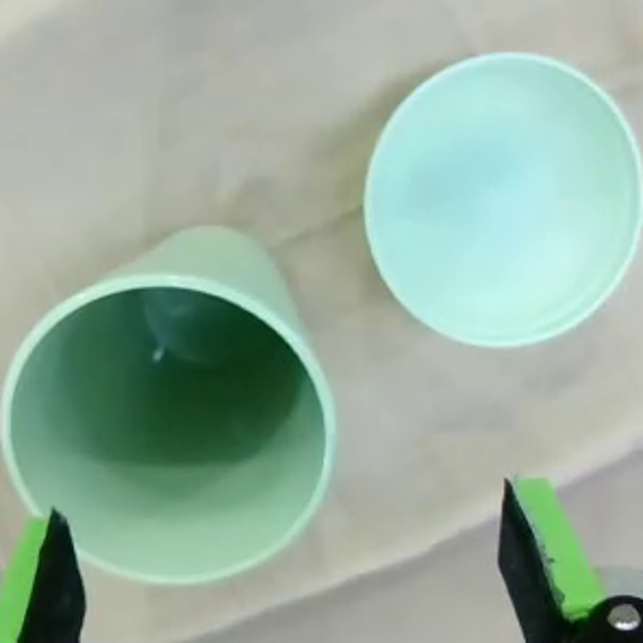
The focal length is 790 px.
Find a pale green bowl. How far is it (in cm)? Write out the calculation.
Pixel: (505, 213)
Edges: (505, 55), (505, 346)
Size in the image = 346 - 55 = 291 px
True size ≈ 11.4 cm
Distance = focal length * true size / size in the image = 790 * 11.4 / 291 = 30.9 cm
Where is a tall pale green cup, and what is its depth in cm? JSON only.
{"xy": [166, 411], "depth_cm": 30.5}
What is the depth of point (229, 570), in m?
0.201
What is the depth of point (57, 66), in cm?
33.5
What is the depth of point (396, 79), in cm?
33.4
